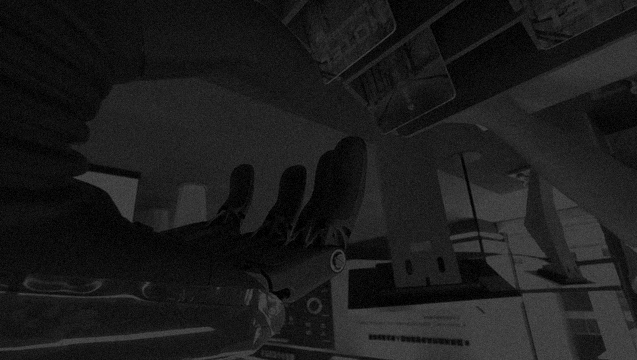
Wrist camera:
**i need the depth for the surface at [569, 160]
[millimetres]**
327 millimeters.

